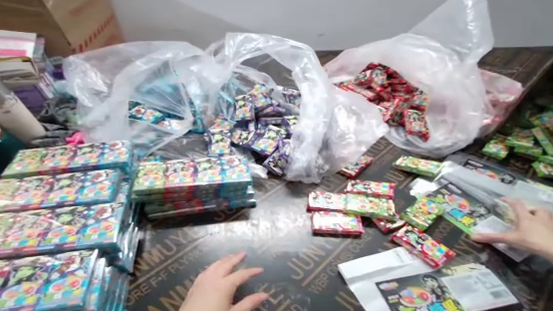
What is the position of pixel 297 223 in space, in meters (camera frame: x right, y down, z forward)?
(0.035, 0.157, 0.549)

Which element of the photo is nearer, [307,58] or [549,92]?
[307,58]

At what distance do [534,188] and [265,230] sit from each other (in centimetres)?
53.9

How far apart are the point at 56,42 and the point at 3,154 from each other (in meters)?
0.382

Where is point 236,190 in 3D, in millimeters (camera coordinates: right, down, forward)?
(-70, 80, 534)

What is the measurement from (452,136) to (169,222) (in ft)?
1.971

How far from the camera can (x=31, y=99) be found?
0.668 m

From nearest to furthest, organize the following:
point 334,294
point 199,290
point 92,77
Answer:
1. point 199,290
2. point 334,294
3. point 92,77

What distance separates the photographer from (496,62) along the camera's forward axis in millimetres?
1196

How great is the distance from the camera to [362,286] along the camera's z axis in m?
0.464

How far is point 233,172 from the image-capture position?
524 millimetres

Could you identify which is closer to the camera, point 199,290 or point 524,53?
point 199,290

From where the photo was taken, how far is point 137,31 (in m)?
1.222

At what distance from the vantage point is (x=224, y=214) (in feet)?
1.822

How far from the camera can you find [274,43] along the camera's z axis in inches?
24.91

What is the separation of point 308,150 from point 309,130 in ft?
0.167

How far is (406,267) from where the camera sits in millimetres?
491

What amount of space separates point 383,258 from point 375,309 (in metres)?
0.095

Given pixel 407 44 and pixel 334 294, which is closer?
pixel 334 294

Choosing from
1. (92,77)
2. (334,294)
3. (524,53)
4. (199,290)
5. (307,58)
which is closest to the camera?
(199,290)

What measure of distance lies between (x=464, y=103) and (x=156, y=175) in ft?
2.020

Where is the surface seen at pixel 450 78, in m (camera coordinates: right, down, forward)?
(0.348, -0.204, 0.644)

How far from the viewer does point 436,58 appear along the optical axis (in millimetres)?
653
